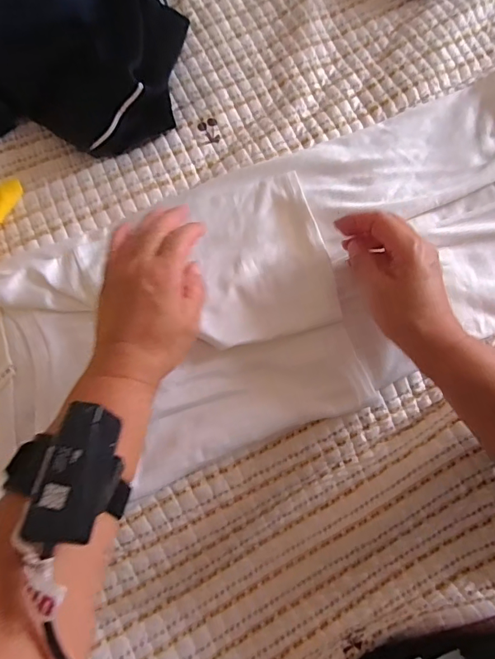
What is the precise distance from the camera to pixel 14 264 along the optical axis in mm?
462

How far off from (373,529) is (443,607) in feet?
0.25

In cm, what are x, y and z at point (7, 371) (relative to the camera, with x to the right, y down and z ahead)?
(-20.7, 3.8, 41.8)

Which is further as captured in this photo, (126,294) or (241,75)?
(241,75)

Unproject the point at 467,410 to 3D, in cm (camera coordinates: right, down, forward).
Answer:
(16.5, 6.1, 31.8)

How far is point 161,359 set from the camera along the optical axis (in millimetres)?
327

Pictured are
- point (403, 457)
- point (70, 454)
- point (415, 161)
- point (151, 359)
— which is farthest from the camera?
point (415, 161)

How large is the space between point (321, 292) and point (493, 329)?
16.4 centimetres

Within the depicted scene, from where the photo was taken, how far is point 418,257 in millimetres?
319

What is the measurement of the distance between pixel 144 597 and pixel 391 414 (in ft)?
0.89

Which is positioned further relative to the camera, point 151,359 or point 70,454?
point 151,359

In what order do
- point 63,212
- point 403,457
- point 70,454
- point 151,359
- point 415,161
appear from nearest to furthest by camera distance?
point 70,454
point 151,359
point 403,457
point 415,161
point 63,212

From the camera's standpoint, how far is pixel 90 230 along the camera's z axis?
47.0 cm

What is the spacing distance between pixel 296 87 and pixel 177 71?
139mm

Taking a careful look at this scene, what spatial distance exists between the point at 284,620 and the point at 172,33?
1.916 feet

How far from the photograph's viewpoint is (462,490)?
0.36 meters

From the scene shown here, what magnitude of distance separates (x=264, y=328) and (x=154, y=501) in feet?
0.57

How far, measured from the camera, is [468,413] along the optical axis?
31.8 centimetres

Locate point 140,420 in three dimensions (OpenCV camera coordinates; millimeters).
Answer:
(-71, 62, 314)

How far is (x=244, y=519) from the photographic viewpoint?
401 mm

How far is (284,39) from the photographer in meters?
0.53

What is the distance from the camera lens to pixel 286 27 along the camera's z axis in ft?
1.74

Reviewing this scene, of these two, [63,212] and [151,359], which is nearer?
[151,359]
